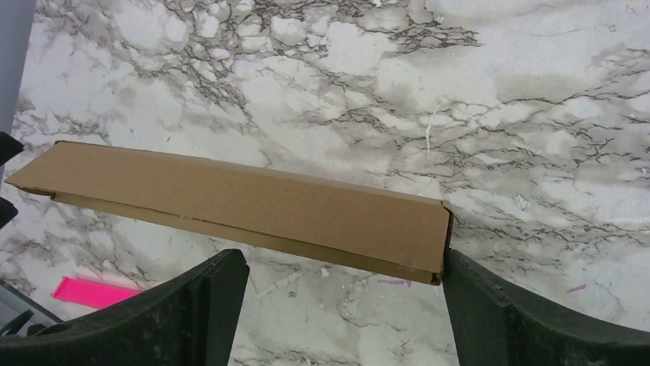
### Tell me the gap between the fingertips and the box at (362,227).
1.7 cm

